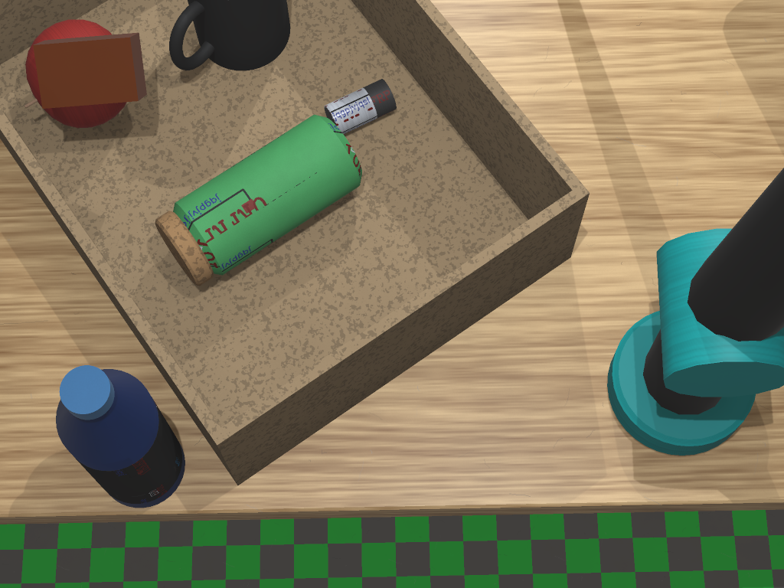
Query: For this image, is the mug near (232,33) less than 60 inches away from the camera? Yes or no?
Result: yes
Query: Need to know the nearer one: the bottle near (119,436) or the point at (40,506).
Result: the bottle near (119,436)
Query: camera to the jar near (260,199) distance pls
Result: roughly 40.8 inches
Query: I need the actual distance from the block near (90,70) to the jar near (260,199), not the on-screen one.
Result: roughly 5.9 inches
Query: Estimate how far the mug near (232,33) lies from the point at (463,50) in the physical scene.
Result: roughly 7.4 inches
